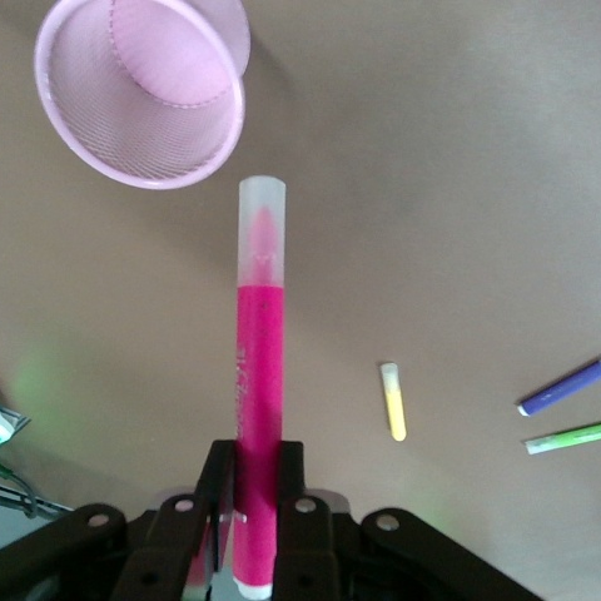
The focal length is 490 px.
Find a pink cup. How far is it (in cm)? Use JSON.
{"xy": [142, 90], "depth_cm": 29.7}
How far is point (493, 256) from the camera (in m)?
0.390
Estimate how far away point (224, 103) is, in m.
0.278
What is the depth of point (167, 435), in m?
0.588
